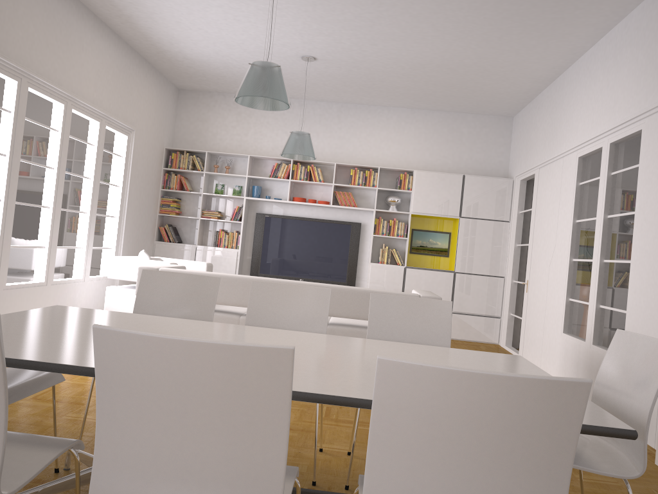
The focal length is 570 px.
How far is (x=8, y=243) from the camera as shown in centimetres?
519

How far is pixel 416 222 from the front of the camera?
29.1 feet

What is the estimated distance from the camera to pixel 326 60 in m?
7.14

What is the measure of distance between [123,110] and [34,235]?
230 cm

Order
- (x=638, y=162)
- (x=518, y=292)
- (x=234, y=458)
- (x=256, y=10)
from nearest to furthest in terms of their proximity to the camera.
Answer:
(x=234, y=458)
(x=638, y=162)
(x=256, y=10)
(x=518, y=292)

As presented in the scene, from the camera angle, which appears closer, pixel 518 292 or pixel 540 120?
pixel 540 120

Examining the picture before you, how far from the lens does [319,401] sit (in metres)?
1.70

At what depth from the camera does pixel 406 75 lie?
740cm

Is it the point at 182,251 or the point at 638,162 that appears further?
the point at 182,251

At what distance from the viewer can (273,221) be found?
29.3ft

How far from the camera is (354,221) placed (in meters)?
8.93

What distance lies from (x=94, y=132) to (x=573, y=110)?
17.9 feet

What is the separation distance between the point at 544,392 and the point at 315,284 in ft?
12.0

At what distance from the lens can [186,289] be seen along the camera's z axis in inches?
133

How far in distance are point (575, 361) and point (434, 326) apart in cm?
296

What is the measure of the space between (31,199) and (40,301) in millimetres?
1049

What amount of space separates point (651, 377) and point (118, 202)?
674 cm

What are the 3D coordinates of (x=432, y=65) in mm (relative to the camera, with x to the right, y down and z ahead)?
(1263, -2057, 6936)

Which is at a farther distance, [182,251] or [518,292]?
[182,251]

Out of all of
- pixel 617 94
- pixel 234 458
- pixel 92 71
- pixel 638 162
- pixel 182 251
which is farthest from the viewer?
pixel 182 251

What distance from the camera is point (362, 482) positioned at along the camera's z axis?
1687 millimetres

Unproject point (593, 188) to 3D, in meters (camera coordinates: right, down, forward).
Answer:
(2.60, -0.46, 5.60)

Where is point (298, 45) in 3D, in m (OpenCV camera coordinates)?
(-0.36, -2.22, 6.71)
